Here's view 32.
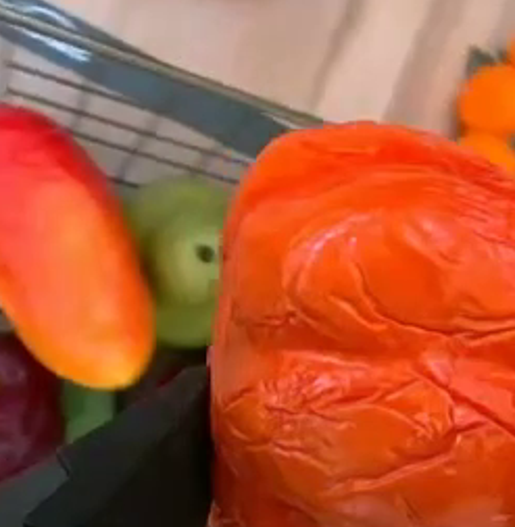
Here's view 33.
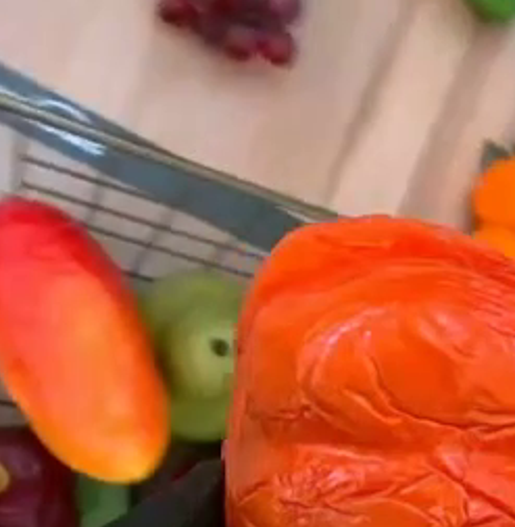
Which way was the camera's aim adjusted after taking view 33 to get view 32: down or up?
Down.
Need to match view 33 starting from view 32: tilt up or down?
Up.
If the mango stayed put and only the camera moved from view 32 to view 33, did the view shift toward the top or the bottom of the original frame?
The top.
